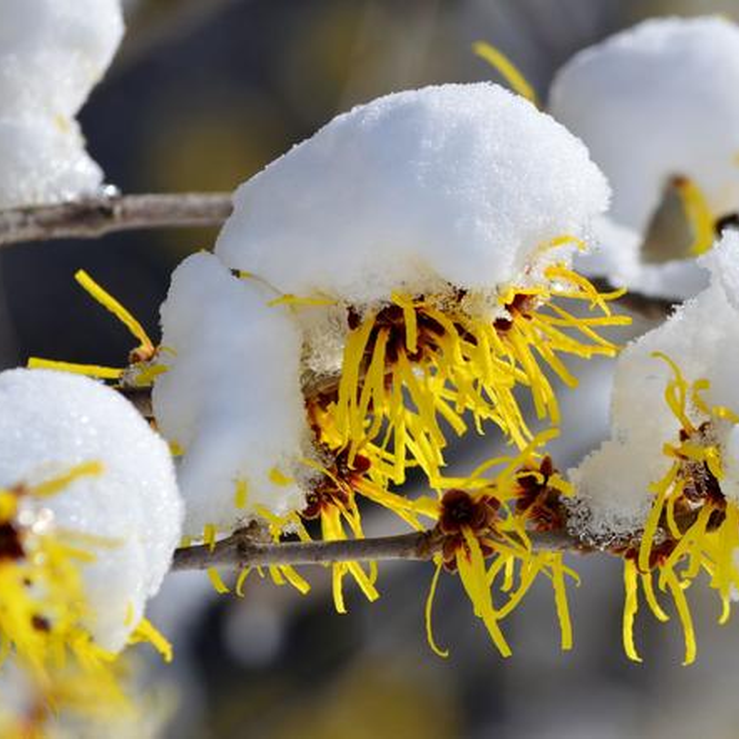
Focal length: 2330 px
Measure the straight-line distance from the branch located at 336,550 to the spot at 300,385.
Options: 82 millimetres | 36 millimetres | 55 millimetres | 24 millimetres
24 millimetres

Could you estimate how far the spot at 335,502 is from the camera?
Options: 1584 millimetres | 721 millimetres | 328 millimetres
328 millimetres

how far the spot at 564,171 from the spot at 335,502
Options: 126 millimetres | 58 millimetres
58 millimetres

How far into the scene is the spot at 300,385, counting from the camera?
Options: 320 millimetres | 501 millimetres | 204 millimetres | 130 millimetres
320 millimetres

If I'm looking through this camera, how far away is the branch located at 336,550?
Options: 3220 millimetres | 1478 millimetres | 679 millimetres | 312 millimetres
312 millimetres

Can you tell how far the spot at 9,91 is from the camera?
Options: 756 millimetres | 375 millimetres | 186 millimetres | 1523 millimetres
375 millimetres

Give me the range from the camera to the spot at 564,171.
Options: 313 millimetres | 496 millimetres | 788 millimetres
313 millimetres

